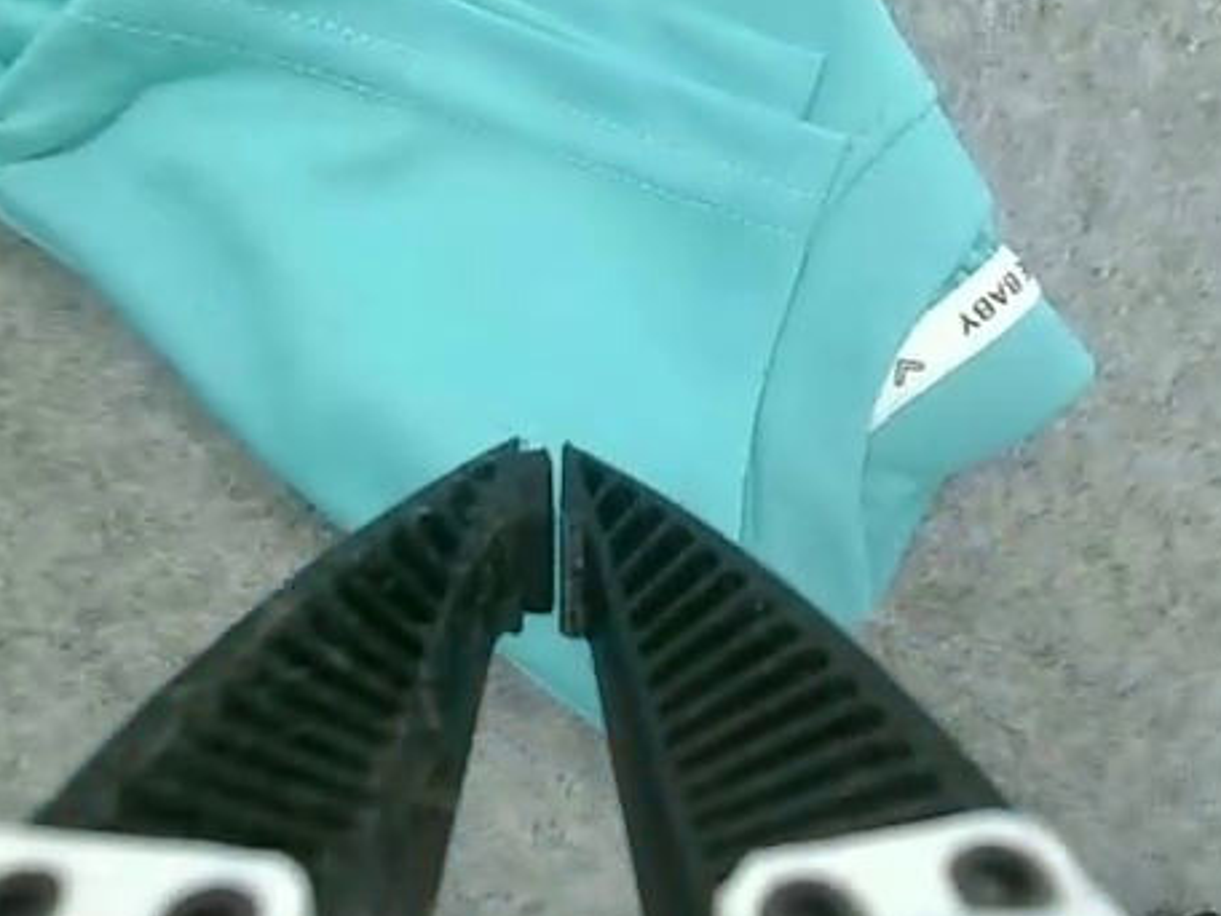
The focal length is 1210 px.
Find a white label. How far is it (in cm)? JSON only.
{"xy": [957, 333], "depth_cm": 19.2}
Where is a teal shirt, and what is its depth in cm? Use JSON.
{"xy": [451, 92], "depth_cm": 18.3}
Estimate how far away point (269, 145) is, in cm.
17.7
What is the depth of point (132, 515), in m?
0.19
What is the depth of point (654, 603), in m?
0.11
